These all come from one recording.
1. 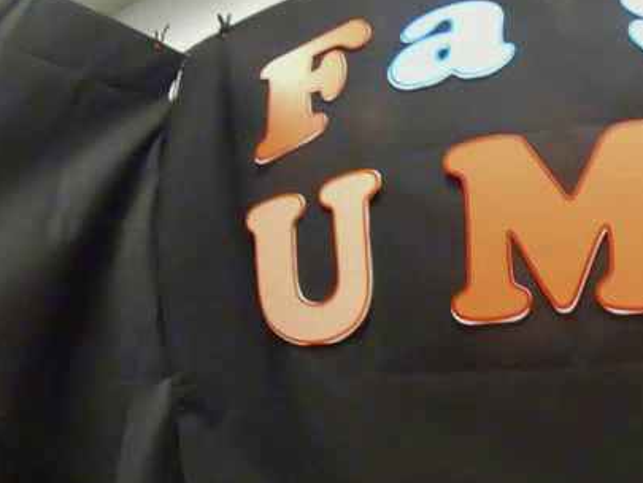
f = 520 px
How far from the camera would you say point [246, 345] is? 89.7 cm
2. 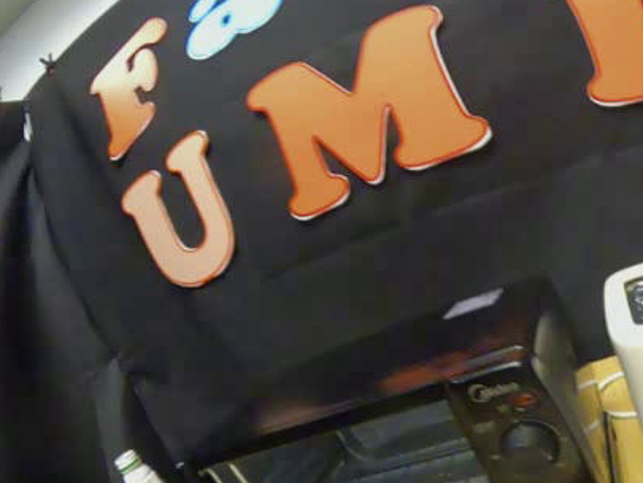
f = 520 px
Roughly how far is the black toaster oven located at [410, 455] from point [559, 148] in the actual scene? 48.0 cm
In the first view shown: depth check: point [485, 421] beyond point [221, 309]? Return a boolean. False
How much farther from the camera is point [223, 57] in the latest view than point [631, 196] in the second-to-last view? 33.8 cm
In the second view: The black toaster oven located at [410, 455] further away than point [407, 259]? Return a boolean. False
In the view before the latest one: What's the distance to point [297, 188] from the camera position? 91.0 cm
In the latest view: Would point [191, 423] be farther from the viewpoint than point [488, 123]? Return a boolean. True
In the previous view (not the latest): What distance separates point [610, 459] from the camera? 49.3 cm
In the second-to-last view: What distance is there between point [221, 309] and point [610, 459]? 71.1 cm
